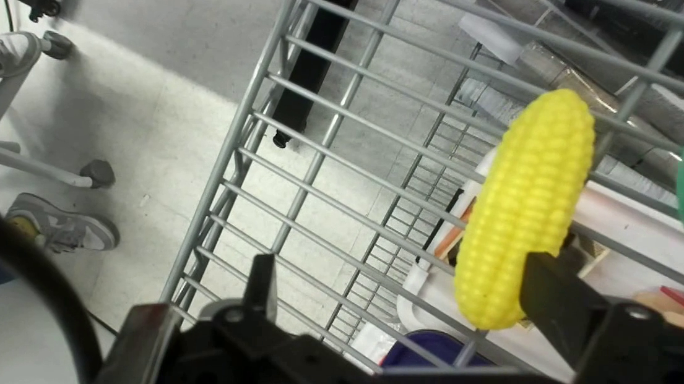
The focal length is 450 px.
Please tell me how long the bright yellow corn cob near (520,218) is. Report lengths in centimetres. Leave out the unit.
9
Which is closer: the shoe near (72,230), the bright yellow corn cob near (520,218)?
bright yellow corn cob
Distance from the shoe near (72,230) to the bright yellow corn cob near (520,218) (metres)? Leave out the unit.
1.26
